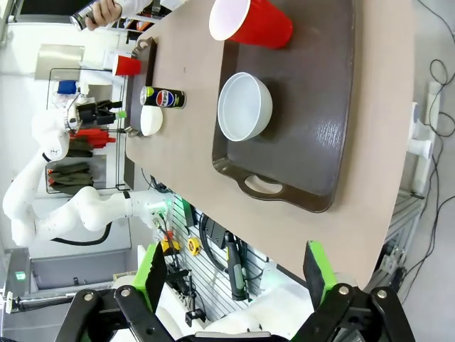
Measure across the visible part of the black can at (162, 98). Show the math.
Physical size ~ 4.7 cm
Edges: (162, 106), (163, 88)
Apparent size = sqrt((163 - 162)**2 + (106 - 88)**2) = 18 px
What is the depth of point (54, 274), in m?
4.009
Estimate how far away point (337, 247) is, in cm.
33.4
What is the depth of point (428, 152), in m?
0.794
